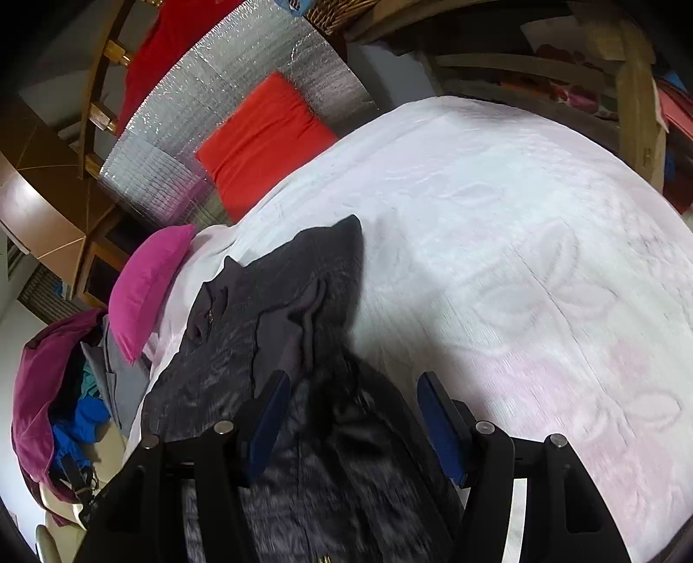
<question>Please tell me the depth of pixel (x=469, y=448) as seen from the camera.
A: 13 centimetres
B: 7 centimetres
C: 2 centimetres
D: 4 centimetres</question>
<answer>B</answer>
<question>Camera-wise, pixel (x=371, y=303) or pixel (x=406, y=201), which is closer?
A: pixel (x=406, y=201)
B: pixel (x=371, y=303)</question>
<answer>B</answer>
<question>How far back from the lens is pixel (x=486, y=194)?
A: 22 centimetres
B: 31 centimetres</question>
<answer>A</answer>
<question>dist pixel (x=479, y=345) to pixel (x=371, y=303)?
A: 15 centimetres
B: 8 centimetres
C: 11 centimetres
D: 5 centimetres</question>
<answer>C</answer>
